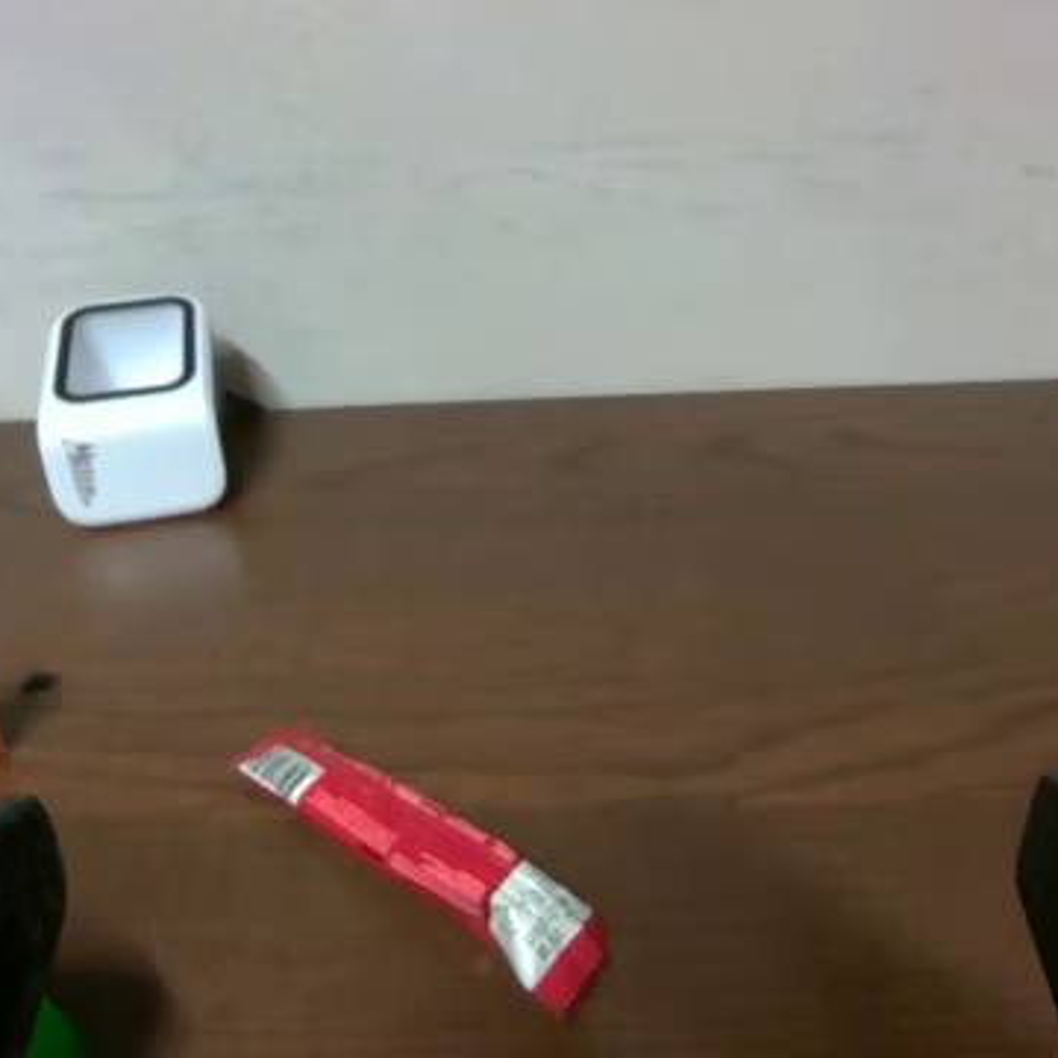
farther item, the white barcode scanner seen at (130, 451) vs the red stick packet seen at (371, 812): white barcode scanner
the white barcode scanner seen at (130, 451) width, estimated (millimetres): 87
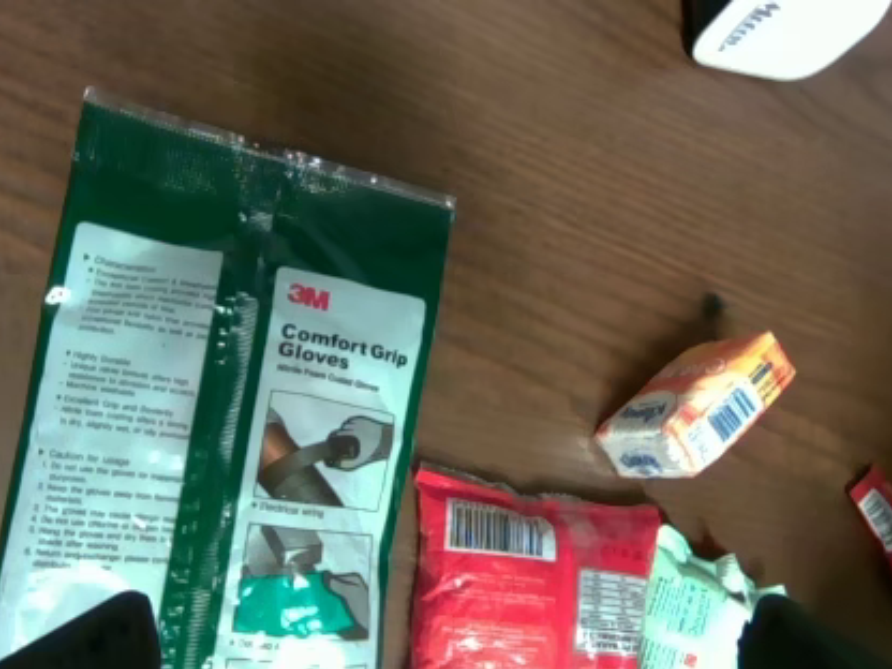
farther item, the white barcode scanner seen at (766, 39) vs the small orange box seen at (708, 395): white barcode scanner
